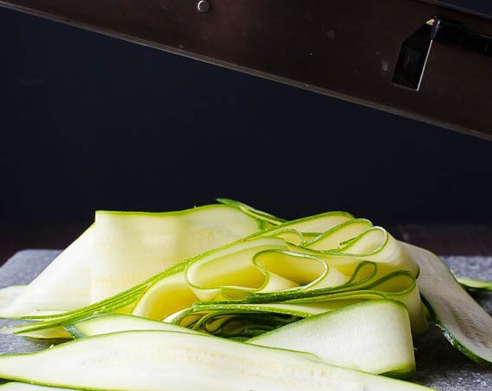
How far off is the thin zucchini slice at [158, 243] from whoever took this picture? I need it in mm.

Around 595 millimeters

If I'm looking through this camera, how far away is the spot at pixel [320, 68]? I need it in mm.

Around 536 millimeters

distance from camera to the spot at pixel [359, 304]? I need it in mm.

Around 535 millimeters

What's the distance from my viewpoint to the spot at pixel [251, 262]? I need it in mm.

Around 559 millimeters

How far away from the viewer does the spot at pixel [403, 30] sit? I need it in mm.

Around 534 millimeters

